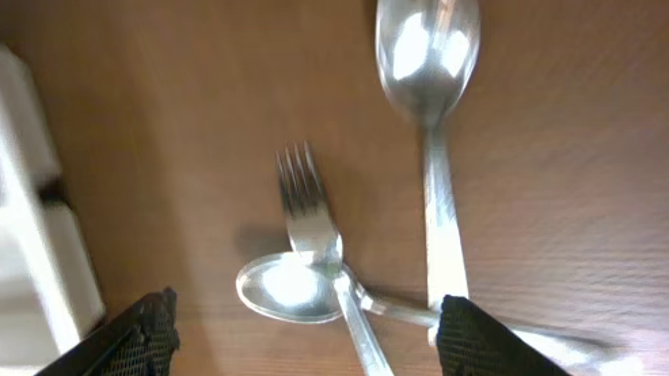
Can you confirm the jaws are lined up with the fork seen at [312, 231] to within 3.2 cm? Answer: nope
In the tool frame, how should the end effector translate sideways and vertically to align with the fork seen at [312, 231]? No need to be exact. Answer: right by 0.01 m, down by 0.07 m
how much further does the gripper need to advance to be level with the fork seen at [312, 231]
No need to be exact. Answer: approximately 0.13 m
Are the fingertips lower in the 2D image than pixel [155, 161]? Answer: yep
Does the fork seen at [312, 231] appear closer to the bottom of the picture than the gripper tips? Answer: nope
